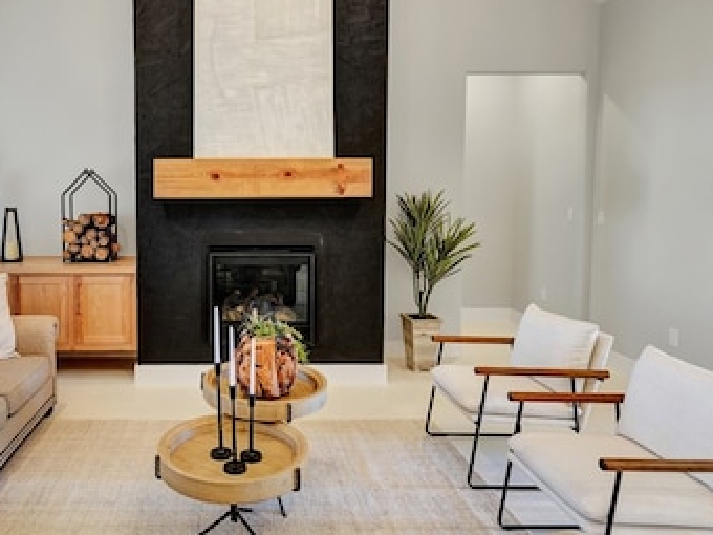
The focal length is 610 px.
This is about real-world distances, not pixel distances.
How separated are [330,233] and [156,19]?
211cm

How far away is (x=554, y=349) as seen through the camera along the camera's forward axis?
3.55 meters

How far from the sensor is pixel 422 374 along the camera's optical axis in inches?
208

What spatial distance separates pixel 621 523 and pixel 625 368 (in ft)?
11.2

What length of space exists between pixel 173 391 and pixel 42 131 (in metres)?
2.53

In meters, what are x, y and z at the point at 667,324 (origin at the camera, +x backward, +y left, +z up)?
(-5.03, -2.20, -0.39)

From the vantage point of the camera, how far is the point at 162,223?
4502 mm

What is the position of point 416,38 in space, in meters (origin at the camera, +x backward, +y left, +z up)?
(-5.47, -0.50, 2.03)

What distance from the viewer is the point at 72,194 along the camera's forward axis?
4.96m

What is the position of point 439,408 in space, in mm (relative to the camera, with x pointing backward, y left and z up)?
(-4535, -530, -966)

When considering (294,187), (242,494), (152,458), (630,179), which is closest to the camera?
(242,494)

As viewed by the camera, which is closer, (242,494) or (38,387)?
(242,494)

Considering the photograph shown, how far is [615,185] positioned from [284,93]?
9.67ft

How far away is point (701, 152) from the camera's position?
4.62m

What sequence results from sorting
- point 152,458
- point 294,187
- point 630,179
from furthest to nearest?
point 630,179 → point 294,187 → point 152,458

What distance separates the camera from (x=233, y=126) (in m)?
4.45

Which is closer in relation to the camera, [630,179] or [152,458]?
[152,458]

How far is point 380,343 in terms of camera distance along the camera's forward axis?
4965 millimetres

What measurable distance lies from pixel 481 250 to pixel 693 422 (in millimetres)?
4703

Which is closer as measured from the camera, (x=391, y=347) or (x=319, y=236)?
(x=319, y=236)

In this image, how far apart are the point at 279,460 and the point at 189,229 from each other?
2.52m

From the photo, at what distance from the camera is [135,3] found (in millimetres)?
4225

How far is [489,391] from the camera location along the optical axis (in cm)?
348
